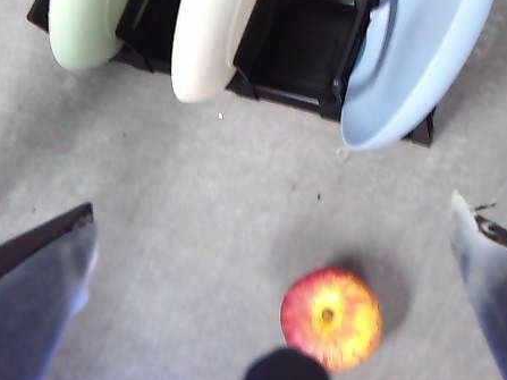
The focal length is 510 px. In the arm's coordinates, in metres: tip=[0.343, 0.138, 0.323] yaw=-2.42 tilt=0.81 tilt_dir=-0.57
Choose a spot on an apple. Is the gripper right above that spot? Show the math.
Apple: pixel (331, 322)
Spot straight below the gripper: (376, 294)
Gap right in the picture: about -0.030 m
Gap up in the picture: about -0.019 m
Picture right, in the arm's axes = (cos(yaw), sin(yaw)) = (cos(-2.42), sin(-2.42)) = (-0.751, -0.661)
Picture up, in the arm's axes = (-sin(yaw), cos(yaw)) = (0.661, -0.751)
Move = gap right * picture right + gap up * picture up = -0.030 * (-0.751, -0.661) + (-0.019) * (0.661, -0.751) = (0.010, 0.034) m
Target = tip + move = (0.343, 0.138) + (0.010, 0.034) = (0.353, 0.172) m
Length of the move = sqrt(0.010^2 + 0.034^2) = 0.035 m
Lined up (within 0.02 m)? 0.035 >= 0.02, so no
